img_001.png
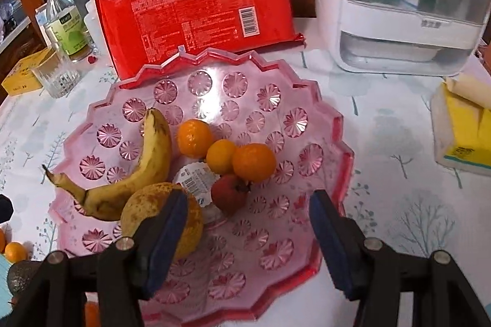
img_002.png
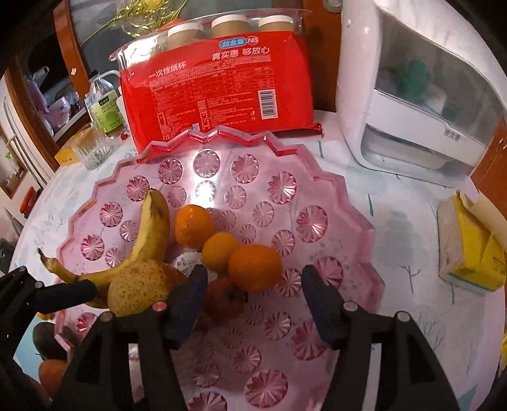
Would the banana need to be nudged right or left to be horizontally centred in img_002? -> Right.
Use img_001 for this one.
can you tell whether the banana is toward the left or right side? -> Left.
